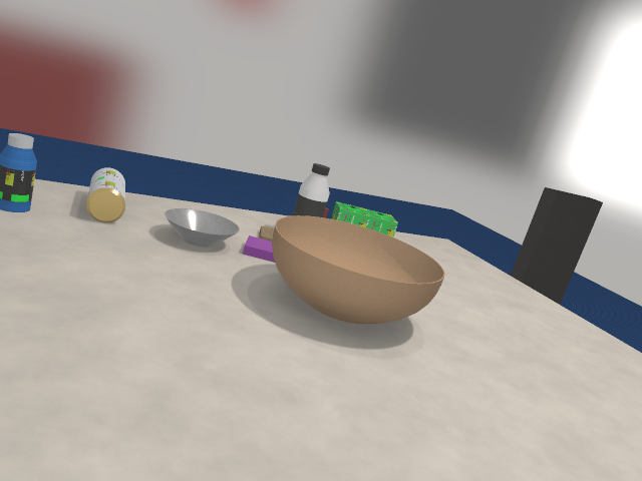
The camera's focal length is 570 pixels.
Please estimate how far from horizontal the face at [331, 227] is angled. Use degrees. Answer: 85
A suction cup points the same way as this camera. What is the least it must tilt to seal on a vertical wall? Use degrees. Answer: 15
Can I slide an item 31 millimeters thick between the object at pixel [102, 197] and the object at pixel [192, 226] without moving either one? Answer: Yes.
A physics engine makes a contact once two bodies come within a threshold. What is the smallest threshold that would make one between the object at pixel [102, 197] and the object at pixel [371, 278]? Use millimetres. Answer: 235
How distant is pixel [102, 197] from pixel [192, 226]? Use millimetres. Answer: 141
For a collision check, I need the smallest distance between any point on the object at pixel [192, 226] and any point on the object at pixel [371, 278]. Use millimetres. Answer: 85
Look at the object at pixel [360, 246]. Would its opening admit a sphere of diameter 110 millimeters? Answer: Yes.
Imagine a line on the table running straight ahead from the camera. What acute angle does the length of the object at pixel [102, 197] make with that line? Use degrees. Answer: 23
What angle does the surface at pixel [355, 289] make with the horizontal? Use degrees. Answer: 81
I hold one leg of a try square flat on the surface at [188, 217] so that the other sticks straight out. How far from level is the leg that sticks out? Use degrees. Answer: 45
